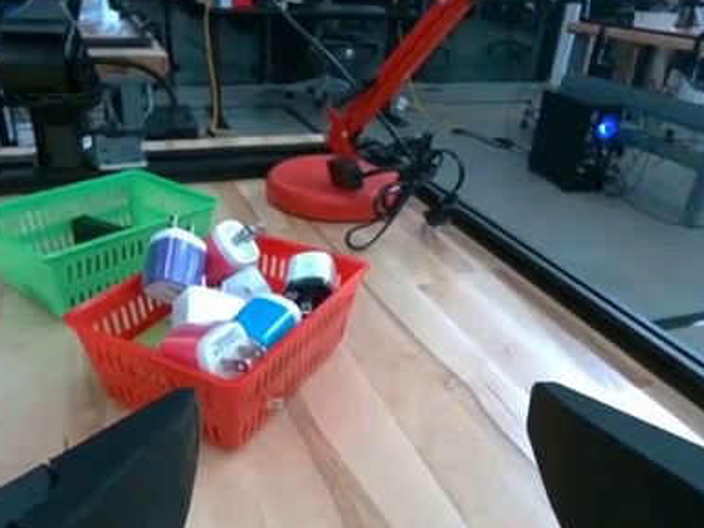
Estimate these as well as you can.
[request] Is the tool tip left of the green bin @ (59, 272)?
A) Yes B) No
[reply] B)
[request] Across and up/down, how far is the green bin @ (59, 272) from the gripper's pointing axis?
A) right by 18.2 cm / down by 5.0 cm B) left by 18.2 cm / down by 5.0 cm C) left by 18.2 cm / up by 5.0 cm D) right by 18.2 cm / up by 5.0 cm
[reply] B)
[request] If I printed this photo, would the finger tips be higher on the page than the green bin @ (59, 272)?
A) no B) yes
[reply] A)
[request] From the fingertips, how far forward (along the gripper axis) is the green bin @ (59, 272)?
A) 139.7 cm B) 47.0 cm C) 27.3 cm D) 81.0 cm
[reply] C)
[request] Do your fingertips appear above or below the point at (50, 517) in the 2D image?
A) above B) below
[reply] A)
